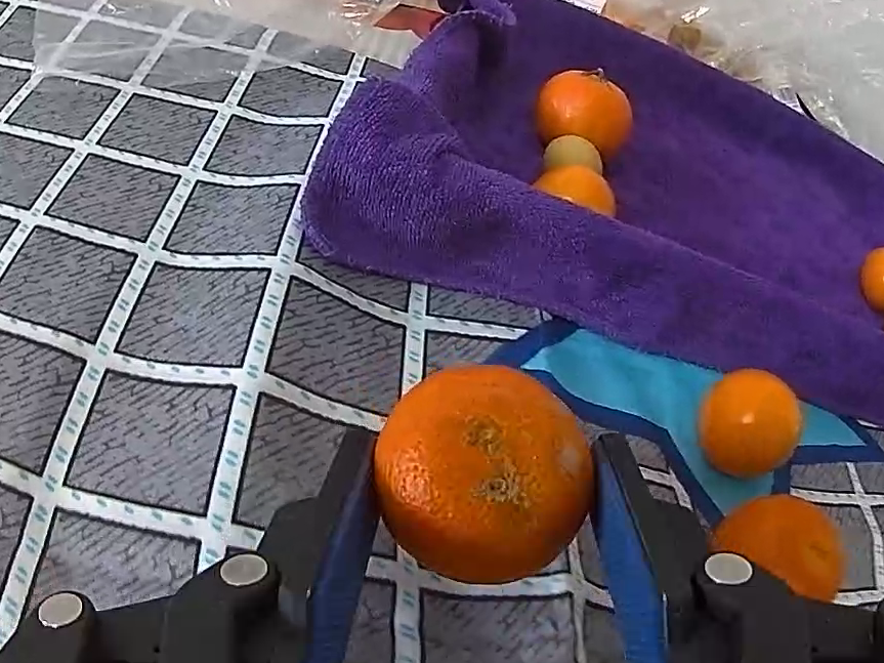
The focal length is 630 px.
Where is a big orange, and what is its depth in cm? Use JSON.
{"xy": [485, 472], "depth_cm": 10.0}
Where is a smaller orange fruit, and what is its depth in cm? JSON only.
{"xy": [781, 533], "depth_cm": 14.0}
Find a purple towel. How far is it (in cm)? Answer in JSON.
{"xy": [747, 241], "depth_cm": 27.5}
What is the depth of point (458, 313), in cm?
19.0
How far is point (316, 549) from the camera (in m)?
0.080
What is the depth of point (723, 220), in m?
0.280
